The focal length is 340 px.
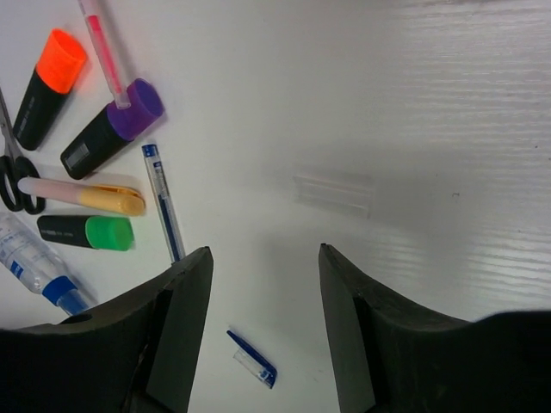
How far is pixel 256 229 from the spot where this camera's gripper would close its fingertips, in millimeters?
64

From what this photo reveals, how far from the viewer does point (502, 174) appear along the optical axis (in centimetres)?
14.9

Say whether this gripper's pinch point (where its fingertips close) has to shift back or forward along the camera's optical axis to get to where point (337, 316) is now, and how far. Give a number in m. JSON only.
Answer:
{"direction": "back", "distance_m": 0.036}

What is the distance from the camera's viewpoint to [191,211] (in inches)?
9.06

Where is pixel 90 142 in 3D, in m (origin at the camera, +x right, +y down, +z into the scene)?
(-0.127, -0.046, 0.231)

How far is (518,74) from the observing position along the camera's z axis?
0.135m

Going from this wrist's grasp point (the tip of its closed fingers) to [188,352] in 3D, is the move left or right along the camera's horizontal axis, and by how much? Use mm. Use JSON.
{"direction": "left", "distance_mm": 24}

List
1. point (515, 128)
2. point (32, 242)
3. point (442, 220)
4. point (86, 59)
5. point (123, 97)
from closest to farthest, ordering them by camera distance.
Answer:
point (515, 128)
point (442, 220)
point (123, 97)
point (86, 59)
point (32, 242)

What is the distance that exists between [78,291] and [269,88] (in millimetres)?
257

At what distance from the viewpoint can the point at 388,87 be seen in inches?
6.16

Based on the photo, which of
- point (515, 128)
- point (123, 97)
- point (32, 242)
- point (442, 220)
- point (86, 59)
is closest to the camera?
point (515, 128)

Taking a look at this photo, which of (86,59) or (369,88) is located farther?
(86,59)

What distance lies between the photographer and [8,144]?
0.290m

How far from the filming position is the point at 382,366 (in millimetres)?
63

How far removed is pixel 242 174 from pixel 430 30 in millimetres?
119

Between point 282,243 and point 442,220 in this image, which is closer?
point 442,220

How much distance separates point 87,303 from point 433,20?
0.335 meters

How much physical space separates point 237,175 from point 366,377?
0.491ft

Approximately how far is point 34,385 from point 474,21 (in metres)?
0.176

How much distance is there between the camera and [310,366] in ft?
0.753

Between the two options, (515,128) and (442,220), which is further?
(442,220)

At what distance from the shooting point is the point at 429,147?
6.21 inches

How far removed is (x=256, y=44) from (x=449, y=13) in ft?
0.295

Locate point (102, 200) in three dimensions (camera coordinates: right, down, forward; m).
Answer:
(-0.122, -0.006, 0.235)

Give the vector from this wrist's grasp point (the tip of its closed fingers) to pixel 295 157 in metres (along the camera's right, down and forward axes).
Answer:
(0.015, -0.048, 0.038)

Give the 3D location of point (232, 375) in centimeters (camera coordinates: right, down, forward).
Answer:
(-3.6, 13.1, 26.7)

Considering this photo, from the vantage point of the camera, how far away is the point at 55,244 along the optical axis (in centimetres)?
30.9
